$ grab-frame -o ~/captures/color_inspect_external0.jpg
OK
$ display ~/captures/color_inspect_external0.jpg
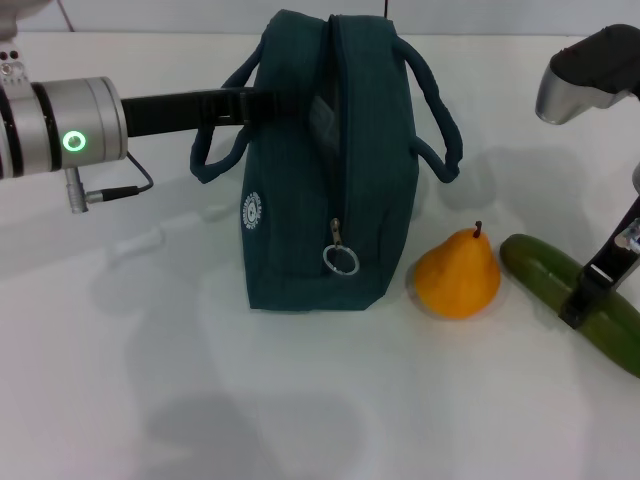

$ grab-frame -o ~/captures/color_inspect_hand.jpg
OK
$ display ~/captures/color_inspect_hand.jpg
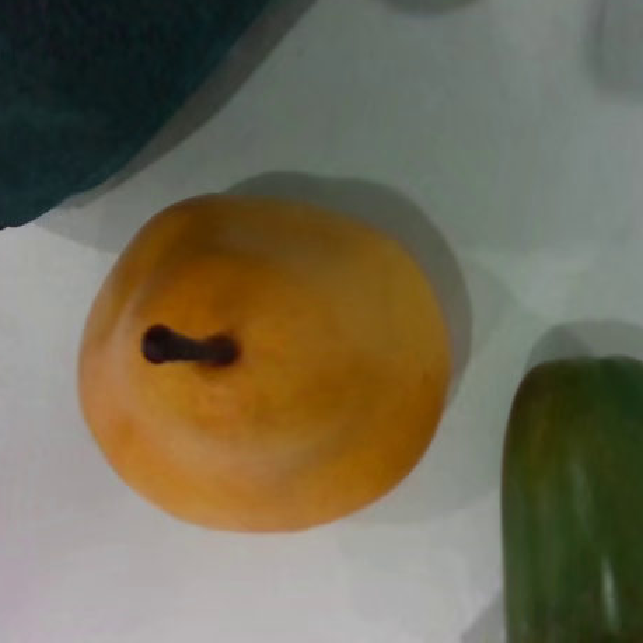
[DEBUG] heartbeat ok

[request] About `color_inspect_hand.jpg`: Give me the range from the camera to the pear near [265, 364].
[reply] 5.7 inches
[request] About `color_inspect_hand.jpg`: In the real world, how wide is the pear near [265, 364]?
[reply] 3.1 inches
